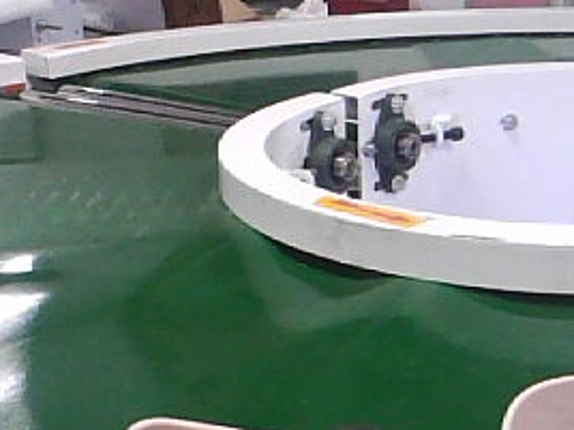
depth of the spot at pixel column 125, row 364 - 57cm
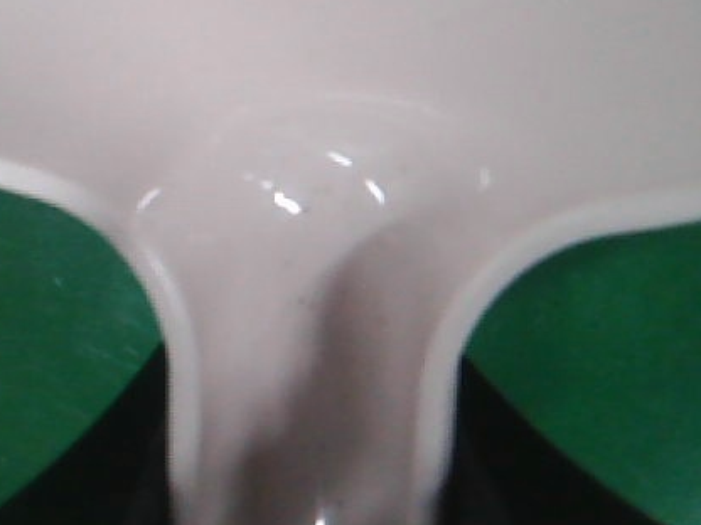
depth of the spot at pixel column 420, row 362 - 11cm
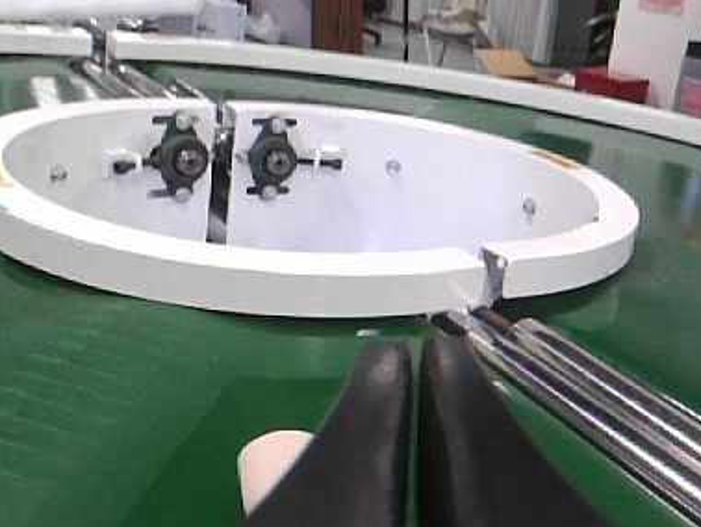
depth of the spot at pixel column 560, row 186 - 99cm
